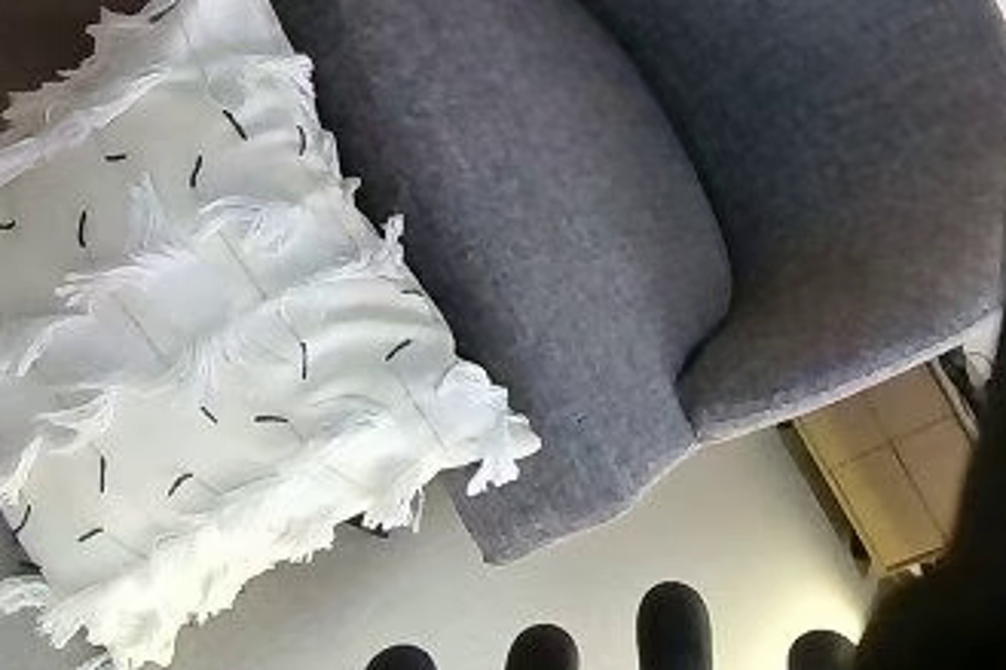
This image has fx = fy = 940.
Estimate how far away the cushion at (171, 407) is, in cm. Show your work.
Actual size ≈ 34.6 cm
Edges: (4, 130), (270, 570)
Size in the image = √((270 - 4)² + (570 - 130)²) = 514 px
Depth = focal length × actual size / size in the image = 940 × 34.6 / 514 = 63.3 cm
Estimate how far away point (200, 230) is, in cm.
60.2
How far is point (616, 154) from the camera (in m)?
0.961
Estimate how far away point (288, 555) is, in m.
0.711
